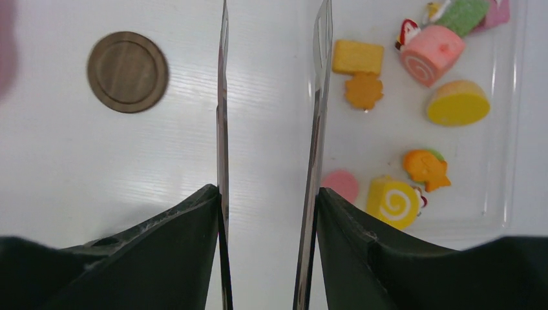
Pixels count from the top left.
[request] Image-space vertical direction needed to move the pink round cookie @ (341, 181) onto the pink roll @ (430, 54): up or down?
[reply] Up
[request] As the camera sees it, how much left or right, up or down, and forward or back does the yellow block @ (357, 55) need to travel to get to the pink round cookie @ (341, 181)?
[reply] 1.2 cm left; 14.3 cm down; 2.2 cm forward
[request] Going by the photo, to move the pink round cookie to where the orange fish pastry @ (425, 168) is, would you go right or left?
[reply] Right
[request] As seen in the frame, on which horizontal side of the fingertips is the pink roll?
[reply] Right
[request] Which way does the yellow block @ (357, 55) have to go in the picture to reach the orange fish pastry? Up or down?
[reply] Down
